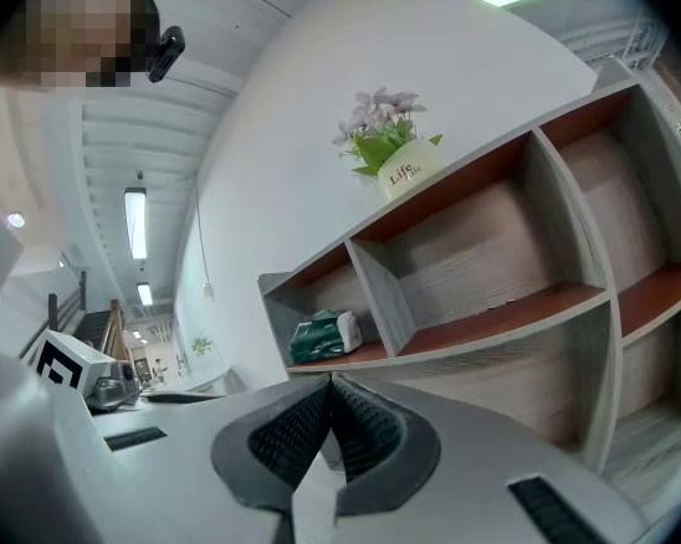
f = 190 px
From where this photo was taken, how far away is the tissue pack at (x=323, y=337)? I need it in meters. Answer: The tissue pack at (x=323, y=337) sits about 0.394 meters away.
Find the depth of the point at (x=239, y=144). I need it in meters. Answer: Maybe 0.854 meters.
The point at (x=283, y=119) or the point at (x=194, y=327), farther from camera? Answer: The point at (x=194, y=327) is deeper.
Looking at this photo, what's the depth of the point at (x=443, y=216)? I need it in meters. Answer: 0.325 meters or so.
